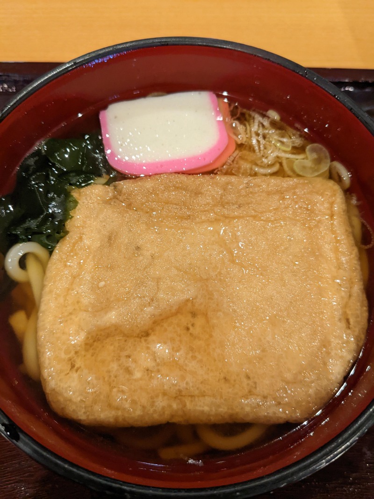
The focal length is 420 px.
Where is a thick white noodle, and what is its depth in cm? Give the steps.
Pixel: (31, 348)
Edges: (32, 378), (34, 308)
Apparent size = √((34 − 32)² + (378 − 308)²) = 70 px
Physical size ≈ 3.0 cm
Distance from the camera = focal length × physical size ÷ apparent size = 420 × 3.0 ÷ 70 = 18.0 cm
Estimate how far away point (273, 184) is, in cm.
19.3
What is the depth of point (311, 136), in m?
0.218
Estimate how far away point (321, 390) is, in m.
0.163
